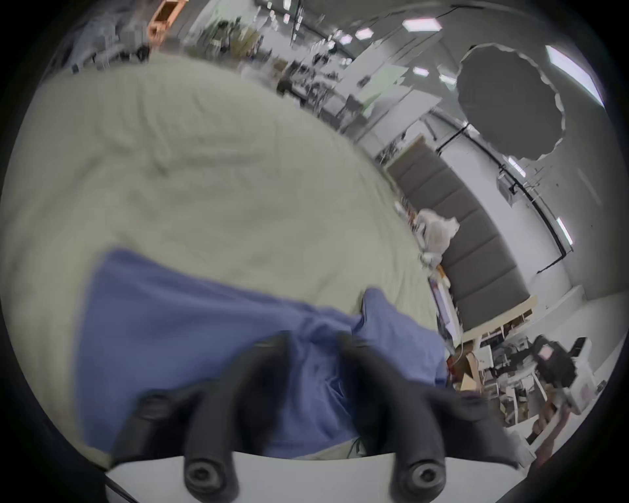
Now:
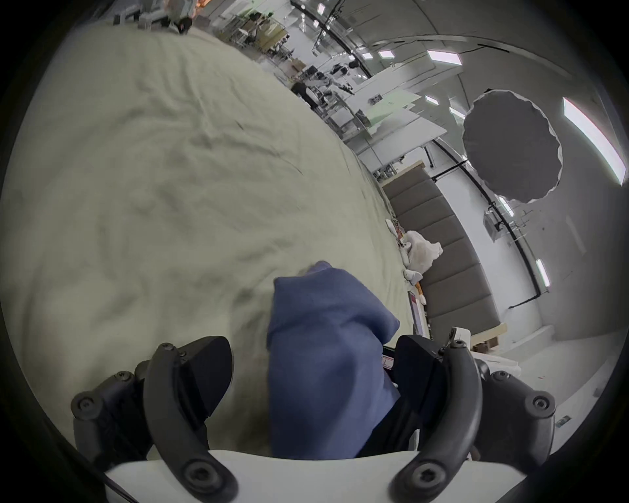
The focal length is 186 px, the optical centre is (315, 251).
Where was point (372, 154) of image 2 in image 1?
[373, 137]
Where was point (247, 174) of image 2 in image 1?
[210, 192]
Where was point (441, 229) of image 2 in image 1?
[454, 202]
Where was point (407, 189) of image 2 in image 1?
[412, 166]
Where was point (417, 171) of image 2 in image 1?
[419, 146]
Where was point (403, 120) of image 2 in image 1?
[396, 96]
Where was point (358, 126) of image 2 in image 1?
[352, 111]
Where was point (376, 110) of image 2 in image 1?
[367, 92]
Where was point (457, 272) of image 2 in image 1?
[478, 247]
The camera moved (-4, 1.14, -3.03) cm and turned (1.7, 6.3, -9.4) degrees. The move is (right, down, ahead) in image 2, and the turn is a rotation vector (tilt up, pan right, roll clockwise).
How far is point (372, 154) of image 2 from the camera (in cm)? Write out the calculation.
In image 1: (373, 137)
Lens distortion: too large to triangulate
Estimated depth ≈ 294.9 cm
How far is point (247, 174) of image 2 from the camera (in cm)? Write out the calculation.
In image 1: (210, 192)
Lens distortion: too large to triangulate
Estimated depth ≈ 19.0 cm
